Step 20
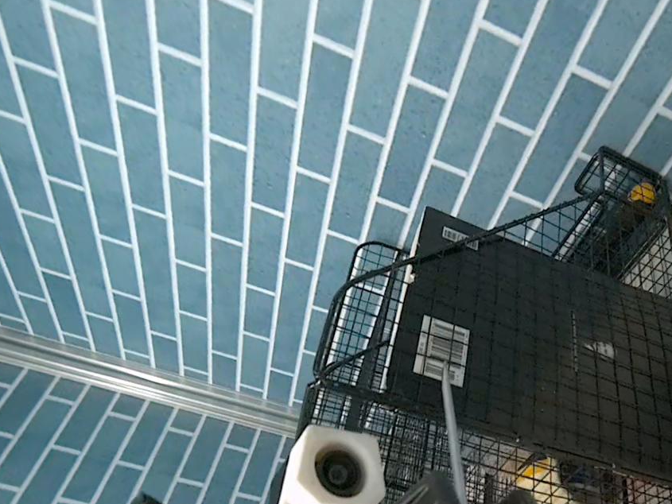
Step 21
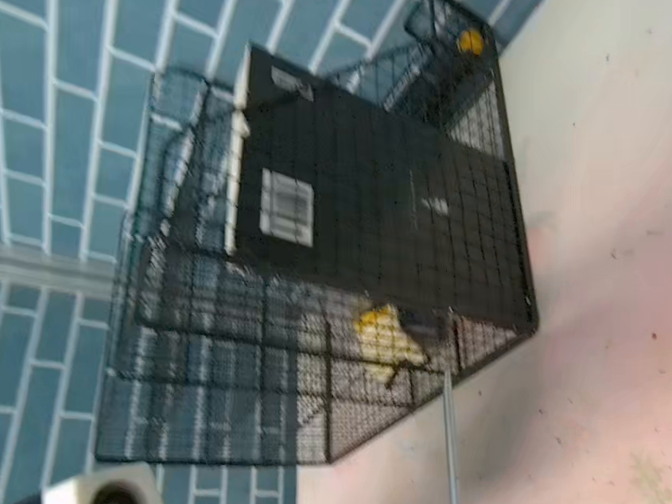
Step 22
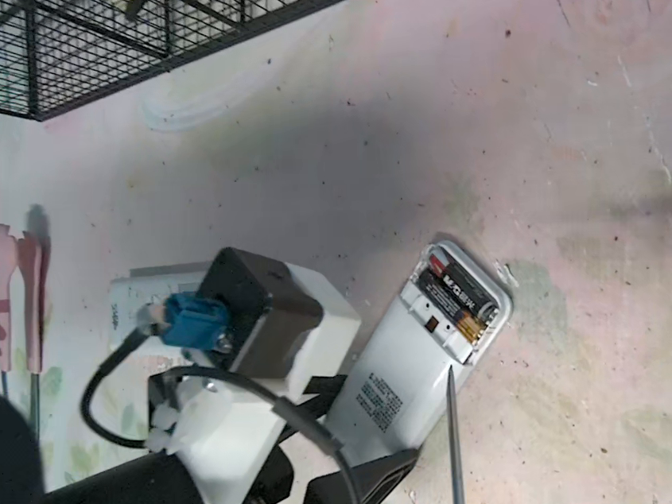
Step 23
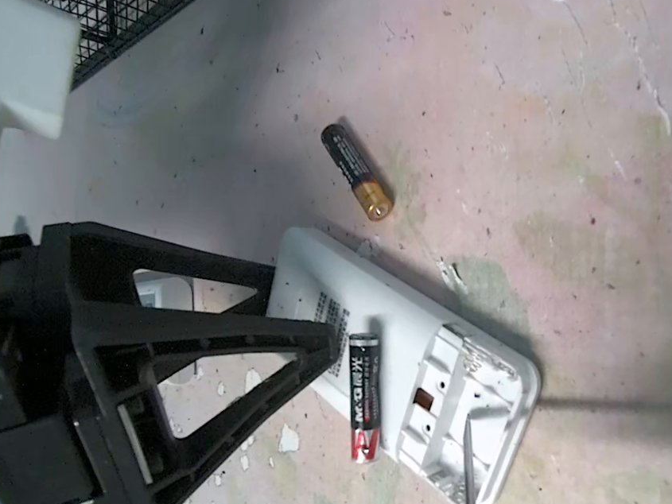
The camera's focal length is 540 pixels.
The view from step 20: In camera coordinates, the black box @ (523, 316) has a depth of 323 millimeters.
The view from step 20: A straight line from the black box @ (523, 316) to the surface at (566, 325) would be 31 millimeters long.
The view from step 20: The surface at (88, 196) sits 689 millimeters from the camera.
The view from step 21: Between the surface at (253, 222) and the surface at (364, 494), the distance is 373 millimeters.
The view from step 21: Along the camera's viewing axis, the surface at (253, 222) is 319 millimeters out.
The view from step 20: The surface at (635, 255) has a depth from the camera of 462 millimeters.
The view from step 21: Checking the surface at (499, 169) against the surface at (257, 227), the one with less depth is the surface at (257, 227).
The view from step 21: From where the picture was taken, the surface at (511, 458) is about 366 millimeters away.
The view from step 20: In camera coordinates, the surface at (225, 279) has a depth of 721 millimeters.
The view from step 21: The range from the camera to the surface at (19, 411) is 771 millimeters.
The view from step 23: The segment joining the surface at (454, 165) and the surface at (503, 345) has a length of 63 millimeters.
